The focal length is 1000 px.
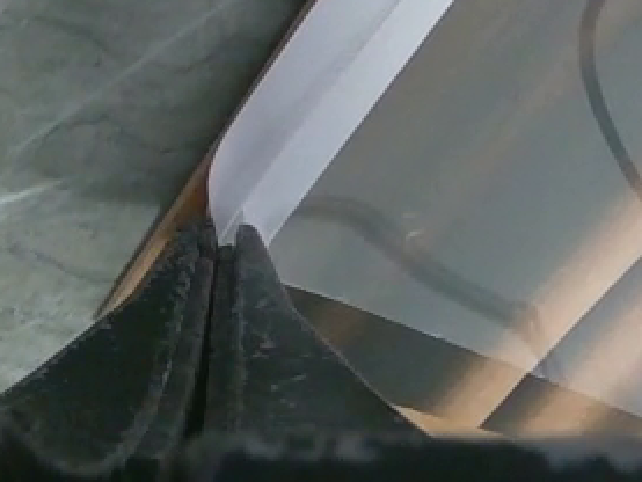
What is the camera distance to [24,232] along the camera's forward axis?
152mm

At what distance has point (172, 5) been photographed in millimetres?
131

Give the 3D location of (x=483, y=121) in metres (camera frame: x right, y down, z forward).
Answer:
(0.024, -0.018, 0.151)

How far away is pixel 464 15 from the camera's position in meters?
0.138

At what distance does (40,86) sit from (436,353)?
86 mm

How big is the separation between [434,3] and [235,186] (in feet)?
0.126

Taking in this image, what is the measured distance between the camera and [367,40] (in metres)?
0.135

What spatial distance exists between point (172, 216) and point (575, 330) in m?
0.079

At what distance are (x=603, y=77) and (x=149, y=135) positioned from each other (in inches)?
2.69

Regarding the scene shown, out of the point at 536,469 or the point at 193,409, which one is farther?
the point at 193,409

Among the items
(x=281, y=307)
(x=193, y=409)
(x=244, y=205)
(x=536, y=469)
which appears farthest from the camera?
(x=244, y=205)

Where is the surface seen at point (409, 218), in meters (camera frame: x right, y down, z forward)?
(0.014, -0.004, 0.160)

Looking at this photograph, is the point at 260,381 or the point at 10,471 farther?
the point at 260,381

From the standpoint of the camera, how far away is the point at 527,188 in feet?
0.531

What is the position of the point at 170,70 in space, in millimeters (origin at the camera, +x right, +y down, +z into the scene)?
(-21, -24, 138)

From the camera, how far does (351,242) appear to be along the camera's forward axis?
0.160m

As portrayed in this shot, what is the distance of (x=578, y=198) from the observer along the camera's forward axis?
16.6cm

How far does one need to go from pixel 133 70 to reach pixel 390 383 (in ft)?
0.255

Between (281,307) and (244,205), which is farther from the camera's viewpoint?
(244,205)

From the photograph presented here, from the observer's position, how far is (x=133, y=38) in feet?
0.437

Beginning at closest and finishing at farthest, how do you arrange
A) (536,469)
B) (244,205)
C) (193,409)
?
(536,469)
(193,409)
(244,205)

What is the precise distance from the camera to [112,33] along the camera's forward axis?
5.20 inches
